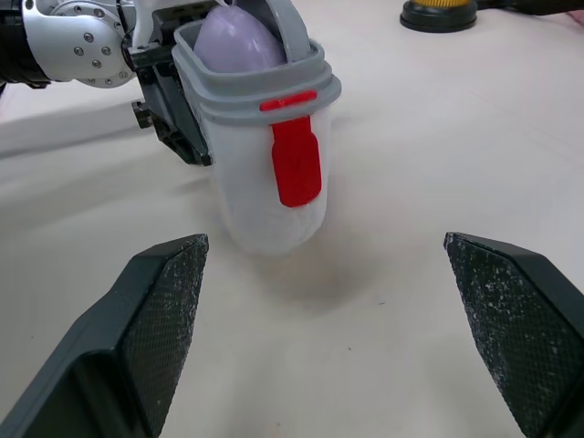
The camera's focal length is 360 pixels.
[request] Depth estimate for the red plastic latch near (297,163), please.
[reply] 105 mm.
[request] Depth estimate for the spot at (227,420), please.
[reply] 112 mm.
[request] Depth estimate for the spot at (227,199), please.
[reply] 123 mm.
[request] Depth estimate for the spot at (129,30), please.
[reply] 224 mm.
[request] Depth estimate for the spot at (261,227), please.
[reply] 123 mm.
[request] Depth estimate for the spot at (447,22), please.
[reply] 396 mm.
